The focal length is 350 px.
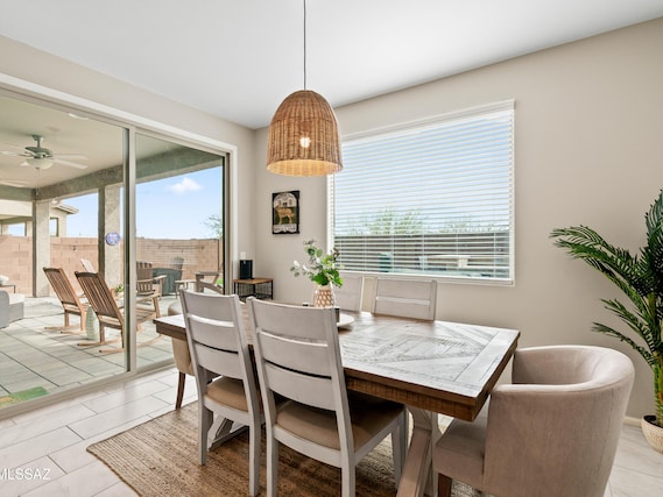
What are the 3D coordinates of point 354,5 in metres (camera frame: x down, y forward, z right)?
(-1.50, 2.17, 0.14)

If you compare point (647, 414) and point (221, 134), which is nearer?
point (647, 414)

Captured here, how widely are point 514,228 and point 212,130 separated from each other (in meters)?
3.20

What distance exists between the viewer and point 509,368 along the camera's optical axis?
9.69 feet

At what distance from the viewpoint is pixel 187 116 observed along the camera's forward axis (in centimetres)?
364

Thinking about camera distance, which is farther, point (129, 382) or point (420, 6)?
point (129, 382)

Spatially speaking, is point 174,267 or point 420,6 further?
point 174,267

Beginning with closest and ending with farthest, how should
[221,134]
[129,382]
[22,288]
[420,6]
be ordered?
[420,6]
[22,288]
[129,382]
[221,134]

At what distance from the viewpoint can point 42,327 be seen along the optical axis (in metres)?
2.71

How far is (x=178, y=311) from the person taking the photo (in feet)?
11.8

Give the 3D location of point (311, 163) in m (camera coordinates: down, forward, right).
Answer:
(-0.53, 2.19, -0.13)

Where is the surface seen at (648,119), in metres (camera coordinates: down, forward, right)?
(-0.85, 2.39, 2.09)

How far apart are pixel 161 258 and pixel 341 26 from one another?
2643mm

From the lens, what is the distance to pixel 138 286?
10.8 ft

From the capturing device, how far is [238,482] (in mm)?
1803

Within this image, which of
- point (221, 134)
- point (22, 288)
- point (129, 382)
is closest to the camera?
point (22, 288)

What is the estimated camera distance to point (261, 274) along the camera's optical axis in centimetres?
445

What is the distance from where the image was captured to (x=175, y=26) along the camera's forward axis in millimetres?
2341

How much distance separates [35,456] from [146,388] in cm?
101

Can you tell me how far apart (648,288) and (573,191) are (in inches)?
32.3

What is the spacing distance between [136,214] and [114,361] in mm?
1345

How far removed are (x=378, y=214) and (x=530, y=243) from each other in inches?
54.2

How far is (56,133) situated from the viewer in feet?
8.97
